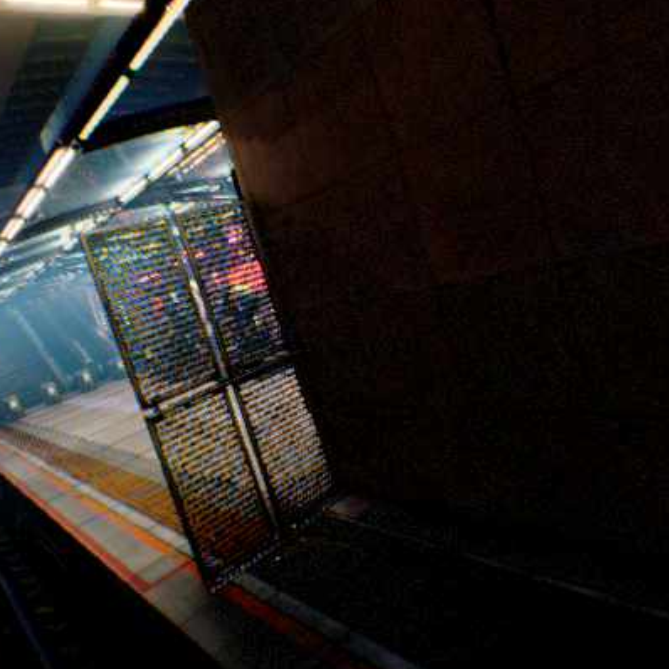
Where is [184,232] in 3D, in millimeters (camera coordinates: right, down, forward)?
(-2078, -1433, 7488)

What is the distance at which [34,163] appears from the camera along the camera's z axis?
1652 inches

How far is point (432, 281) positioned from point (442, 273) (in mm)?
187

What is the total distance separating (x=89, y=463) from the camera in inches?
630

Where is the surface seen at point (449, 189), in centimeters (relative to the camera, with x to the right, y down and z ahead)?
(120, -151, 545)

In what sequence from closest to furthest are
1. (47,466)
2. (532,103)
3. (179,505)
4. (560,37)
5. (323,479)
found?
1. (560,37)
2. (532,103)
3. (179,505)
4. (323,479)
5. (47,466)

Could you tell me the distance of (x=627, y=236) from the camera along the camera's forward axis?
433 cm

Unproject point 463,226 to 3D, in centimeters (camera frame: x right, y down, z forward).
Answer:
(134, -113, 549)

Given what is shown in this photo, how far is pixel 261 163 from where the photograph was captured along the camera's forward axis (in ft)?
25.2

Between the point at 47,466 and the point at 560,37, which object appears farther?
the point at 47,466

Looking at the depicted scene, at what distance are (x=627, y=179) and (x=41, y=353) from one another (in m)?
42.9

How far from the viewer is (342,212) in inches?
266

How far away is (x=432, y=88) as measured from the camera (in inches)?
205

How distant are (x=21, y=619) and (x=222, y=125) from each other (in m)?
9.37

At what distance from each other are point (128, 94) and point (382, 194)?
29.6 m

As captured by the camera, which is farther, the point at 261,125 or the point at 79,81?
the point at 79,81

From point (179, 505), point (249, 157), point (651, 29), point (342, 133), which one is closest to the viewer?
point (651, 29)

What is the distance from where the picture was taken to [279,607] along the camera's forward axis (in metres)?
6.42

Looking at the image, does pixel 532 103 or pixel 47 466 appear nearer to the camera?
pixel 532 103

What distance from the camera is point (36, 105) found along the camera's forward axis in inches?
1087

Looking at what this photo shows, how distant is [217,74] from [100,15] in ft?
36.5

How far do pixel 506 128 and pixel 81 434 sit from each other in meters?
20.1

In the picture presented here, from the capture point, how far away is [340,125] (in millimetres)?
6286
